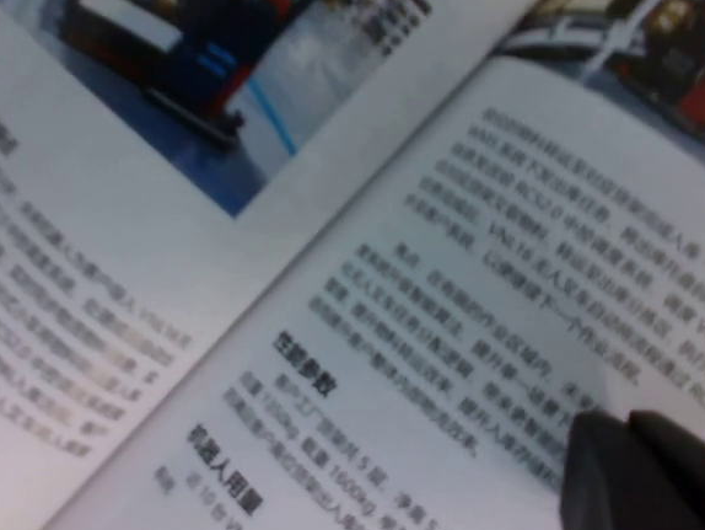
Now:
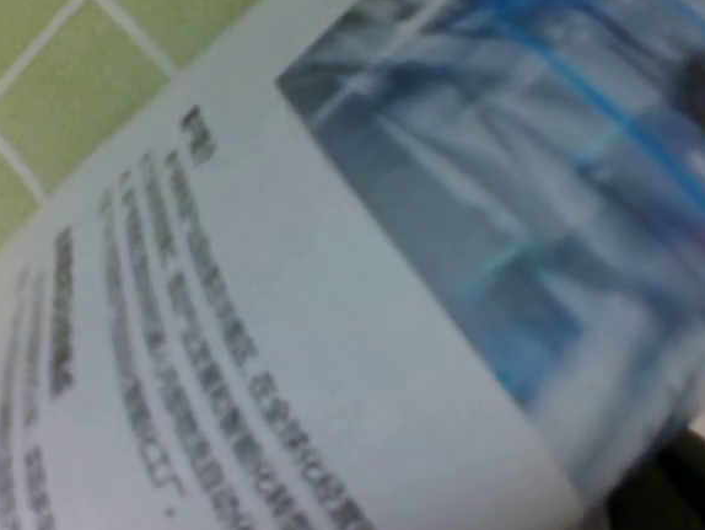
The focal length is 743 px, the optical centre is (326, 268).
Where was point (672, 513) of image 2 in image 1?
on the gripper
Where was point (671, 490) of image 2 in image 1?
on the gripper
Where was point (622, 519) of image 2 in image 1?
on the gripper
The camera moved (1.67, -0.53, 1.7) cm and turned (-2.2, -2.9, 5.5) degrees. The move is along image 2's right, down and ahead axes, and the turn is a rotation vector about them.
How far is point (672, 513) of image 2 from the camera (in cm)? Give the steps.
In image 1: it moves with the camera, so can't triangulate
Estimated depth ≈ 8.6 cm
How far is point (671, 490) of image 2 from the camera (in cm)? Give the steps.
In image 1: it moves with the camera, so can't triangulate
Estimated depth ≈ 9.1 cm
